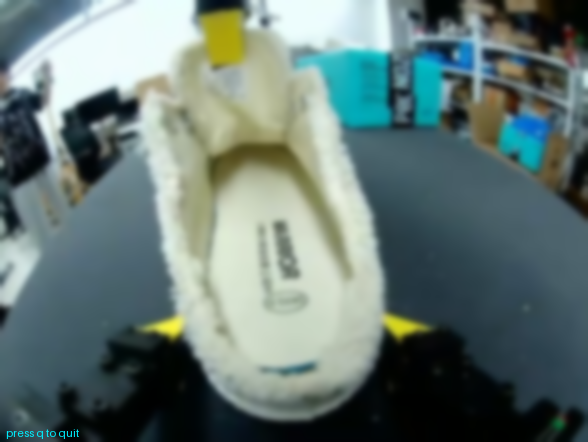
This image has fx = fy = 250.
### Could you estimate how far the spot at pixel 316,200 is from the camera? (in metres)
0.142 metres

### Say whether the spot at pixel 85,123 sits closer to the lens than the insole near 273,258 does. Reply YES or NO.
NO

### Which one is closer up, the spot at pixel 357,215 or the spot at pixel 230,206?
the spot at pixel 357,215

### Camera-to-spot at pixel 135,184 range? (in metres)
0.288 metres

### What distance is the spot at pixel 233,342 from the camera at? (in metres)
0.069 metres

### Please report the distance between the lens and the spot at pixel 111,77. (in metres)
2.096 metres

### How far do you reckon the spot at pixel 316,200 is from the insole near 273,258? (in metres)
0.048 metres

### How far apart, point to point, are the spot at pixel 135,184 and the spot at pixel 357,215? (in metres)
0.323 metres

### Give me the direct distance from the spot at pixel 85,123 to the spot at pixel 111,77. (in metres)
1.100 metres

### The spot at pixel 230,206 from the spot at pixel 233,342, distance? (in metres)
0.090 metres

